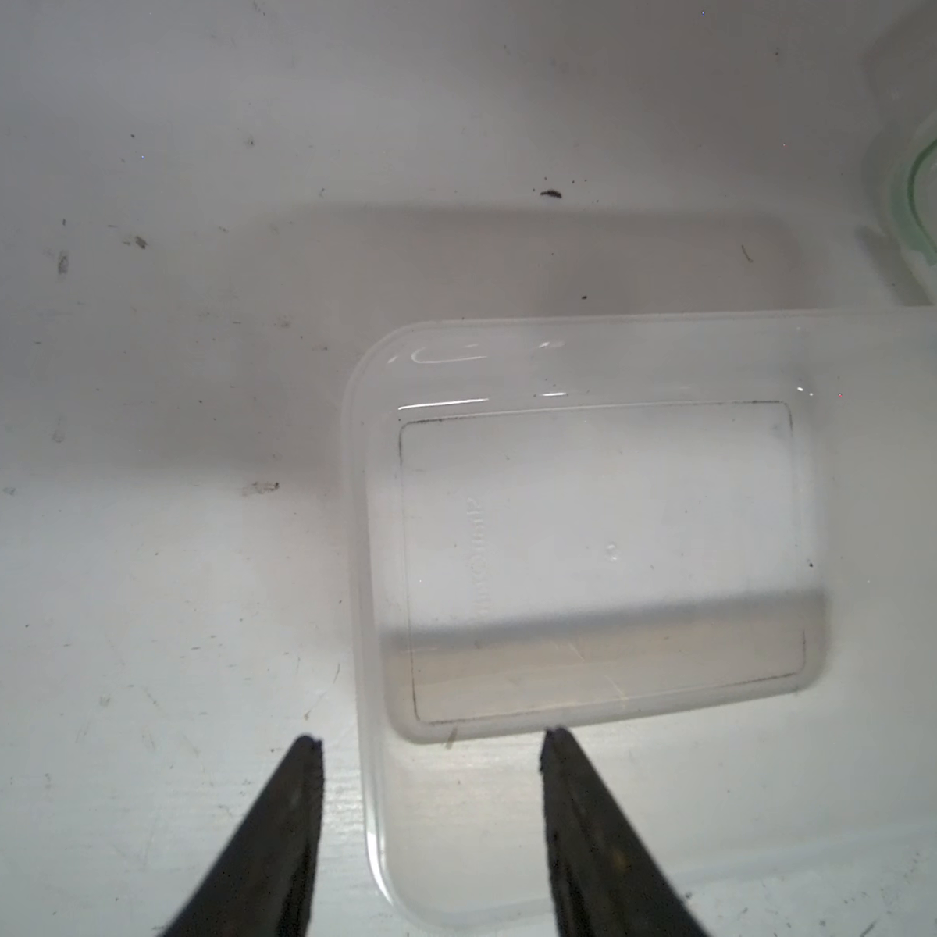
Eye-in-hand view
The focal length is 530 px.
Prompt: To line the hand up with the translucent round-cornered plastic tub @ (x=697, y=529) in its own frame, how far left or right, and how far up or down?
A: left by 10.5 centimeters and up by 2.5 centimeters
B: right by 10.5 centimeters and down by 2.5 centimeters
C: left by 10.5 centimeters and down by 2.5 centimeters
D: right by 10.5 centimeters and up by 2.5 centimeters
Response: B: right by 10.5 centimeters and down by 2.5 centimeters

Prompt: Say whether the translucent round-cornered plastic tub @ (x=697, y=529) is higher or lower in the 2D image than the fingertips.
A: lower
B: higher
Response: B: higher

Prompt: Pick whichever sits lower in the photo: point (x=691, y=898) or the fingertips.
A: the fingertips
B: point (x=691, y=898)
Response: B: point (x=691, y=898)

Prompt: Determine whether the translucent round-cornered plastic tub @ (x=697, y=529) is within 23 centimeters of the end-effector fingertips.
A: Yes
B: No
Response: A: Yes

